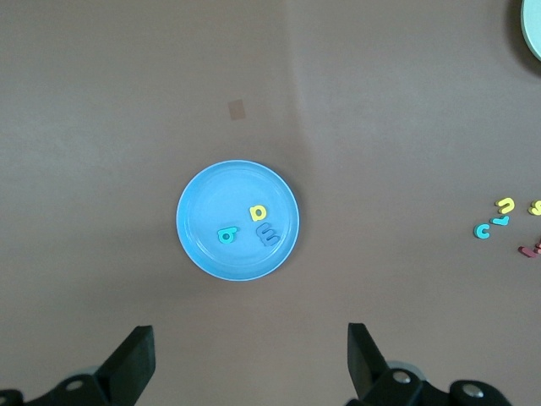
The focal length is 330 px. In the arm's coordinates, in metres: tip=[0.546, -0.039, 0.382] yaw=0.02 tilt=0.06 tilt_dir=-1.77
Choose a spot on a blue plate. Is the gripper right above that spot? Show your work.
Blue plate: pixel (237, 211)
Spot straight below the gripper: (269, 210)
Error right in the image: about -0.053 m
Error up in the image: about -0.001 m
Image right, in the arm's axes = (cos(yaw), sin(yaw)) = (cos(0.02), sin(0.02)) = (1.000, 0.020)
Image up, in the arm's axes = (-sin(yaw), cos(yaw)) = (-0.020, 1.000)
Move = error right * image right + error up * image up = -0.053 * (1.000, 0.020) + (-0.001) * (-0.020, 1.000) = (-0.053, -0.002) m
New position = tip + move = (0.546, -0.039) + (-0.053, -0.002) = (0.493, -0.041) m
Distance to move = sqrt((-0.053)^2 + (-0.002)^2) = 0.053 m
Lined up (within 0.02 m)? 0.053 >= 0.02, so no
